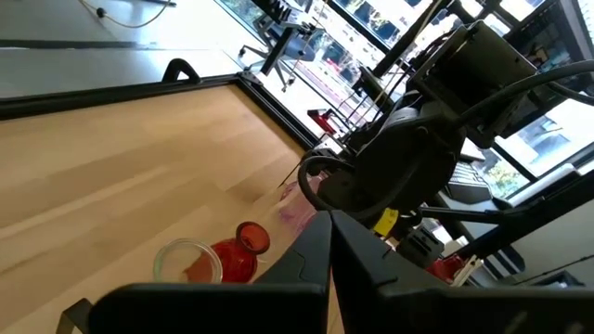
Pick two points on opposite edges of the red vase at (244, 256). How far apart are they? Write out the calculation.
Physical span ≈ 4.5 cm
Edges: (230, 238), (255, 271)
Span in the image = √((255 − 230)² + (271 − 238)²) = 41 px
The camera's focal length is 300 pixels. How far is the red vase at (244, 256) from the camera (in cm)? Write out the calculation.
Distance = focal length × physical span ÷ span in the image = 300 × 4.5 ÷ 41 = 32.9 cm
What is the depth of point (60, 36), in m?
1.740
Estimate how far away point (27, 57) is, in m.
1.520
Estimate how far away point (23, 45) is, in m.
1.553
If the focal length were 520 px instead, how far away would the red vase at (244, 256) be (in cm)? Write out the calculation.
Distance = focal length × physical span ÷ span in the image = 520 × 4.5 ÷ 41 = 57.1 cm
